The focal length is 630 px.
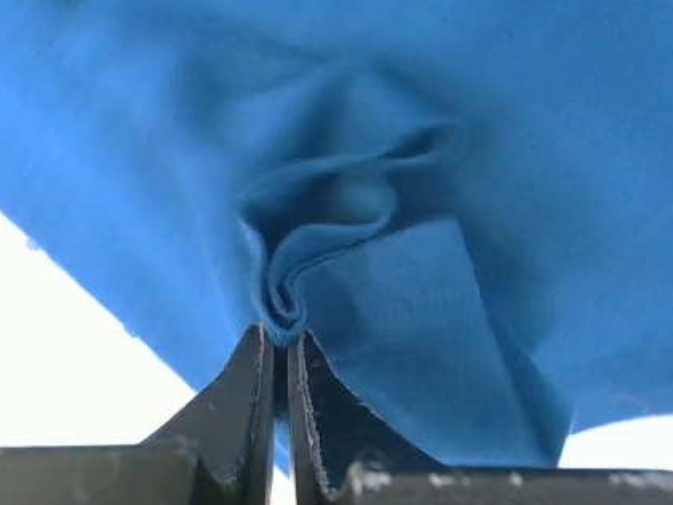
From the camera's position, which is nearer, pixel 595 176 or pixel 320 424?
pixel 320 424

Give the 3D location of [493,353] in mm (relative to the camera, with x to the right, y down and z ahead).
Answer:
(43, 28, 175)

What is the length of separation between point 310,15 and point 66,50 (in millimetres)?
82

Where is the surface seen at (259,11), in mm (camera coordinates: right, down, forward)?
(-21, -66, 174)

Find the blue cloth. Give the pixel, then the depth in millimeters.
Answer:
(315, 258), 171 millimeters

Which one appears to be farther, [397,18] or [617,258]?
[617,258]

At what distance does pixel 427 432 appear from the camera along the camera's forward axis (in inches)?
6.84

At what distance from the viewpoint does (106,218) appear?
22.7cm

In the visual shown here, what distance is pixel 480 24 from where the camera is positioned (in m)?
0.161

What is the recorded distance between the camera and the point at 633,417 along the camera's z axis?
21.8 cm

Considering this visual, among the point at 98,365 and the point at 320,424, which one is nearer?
the point at 320,424

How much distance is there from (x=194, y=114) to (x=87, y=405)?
0.625 feet

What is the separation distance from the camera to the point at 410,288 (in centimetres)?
17.2

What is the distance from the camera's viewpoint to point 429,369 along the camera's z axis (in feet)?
0.568

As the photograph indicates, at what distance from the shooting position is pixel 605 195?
0.178 meters

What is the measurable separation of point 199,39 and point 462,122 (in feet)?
0.261

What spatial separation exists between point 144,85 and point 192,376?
0.424ft

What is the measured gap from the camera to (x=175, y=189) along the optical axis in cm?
21.2
